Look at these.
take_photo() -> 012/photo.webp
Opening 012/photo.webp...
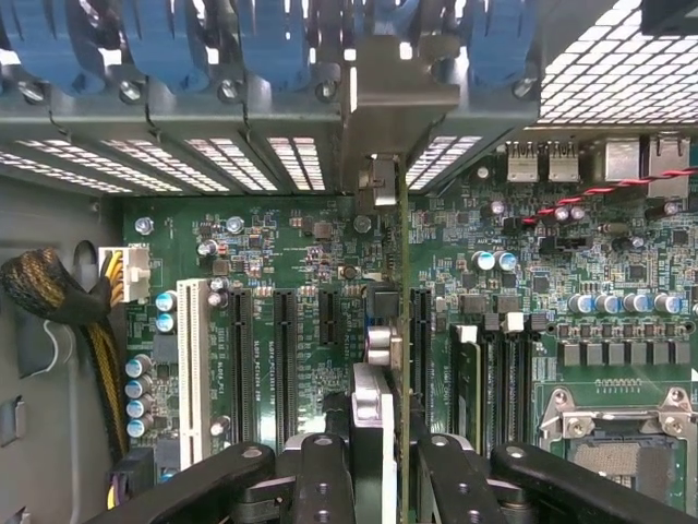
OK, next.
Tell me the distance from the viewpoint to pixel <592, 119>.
0.16 metres

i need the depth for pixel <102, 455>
0.19 metres

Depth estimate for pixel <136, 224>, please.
0.20 metres

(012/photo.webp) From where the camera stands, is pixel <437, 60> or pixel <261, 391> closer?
pixel <437, 60>

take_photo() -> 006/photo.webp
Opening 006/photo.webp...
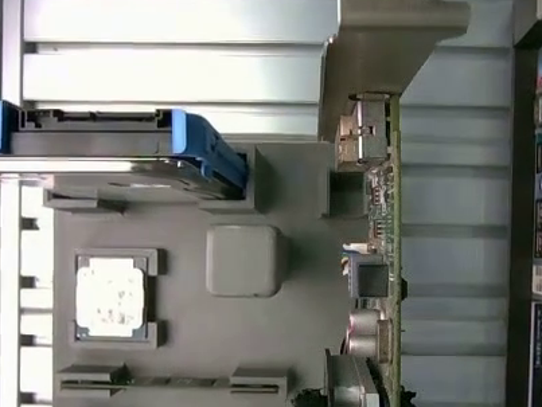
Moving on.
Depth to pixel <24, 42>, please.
0.39 metres

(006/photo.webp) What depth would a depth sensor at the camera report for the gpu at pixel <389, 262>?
0.13 metres

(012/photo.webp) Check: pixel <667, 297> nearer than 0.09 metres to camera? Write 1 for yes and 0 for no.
0

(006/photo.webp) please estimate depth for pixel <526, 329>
0.31 metres

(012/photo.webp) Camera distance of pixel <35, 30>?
0.07 metres

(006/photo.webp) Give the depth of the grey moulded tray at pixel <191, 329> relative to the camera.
0.35 metres

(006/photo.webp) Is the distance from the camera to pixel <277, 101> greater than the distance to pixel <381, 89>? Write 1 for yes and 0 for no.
1

